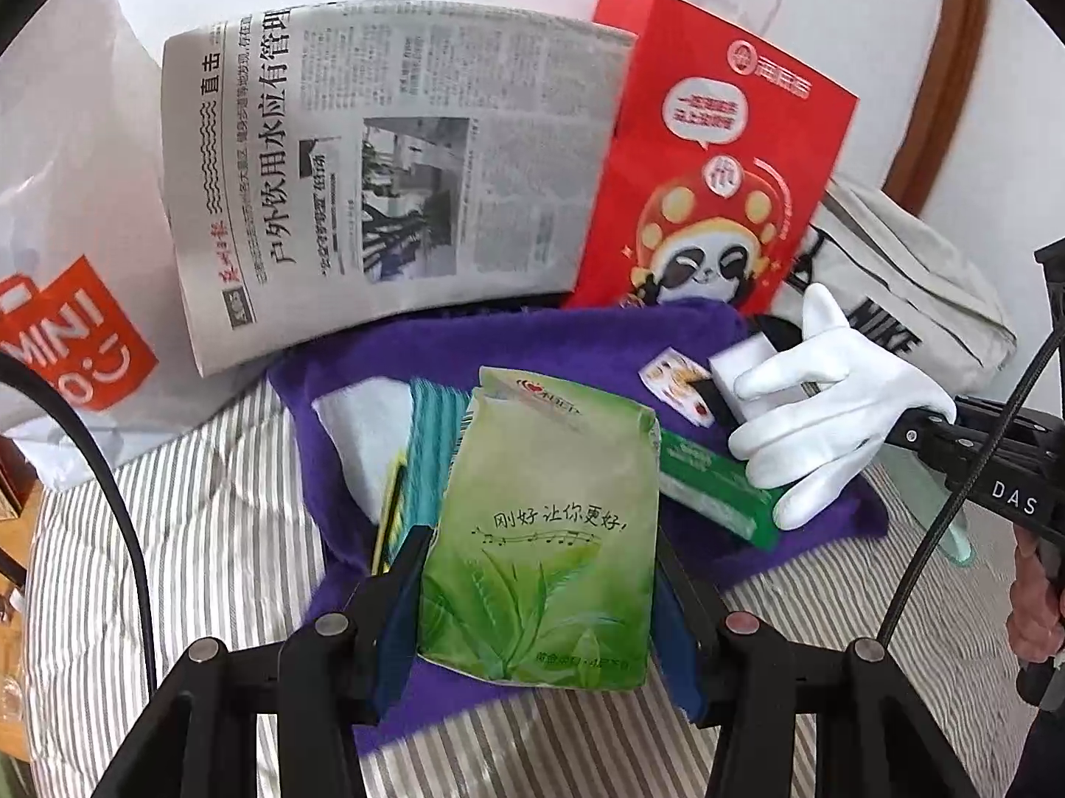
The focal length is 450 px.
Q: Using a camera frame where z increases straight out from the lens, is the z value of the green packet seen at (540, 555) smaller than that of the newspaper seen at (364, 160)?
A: Yes
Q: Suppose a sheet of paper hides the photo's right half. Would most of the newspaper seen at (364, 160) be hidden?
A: No
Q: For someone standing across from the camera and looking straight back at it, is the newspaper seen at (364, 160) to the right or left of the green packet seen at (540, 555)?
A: Right
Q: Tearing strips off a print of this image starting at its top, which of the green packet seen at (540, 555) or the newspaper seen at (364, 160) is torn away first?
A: The newspaper
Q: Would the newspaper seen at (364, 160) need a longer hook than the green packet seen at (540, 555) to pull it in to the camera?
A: Yes
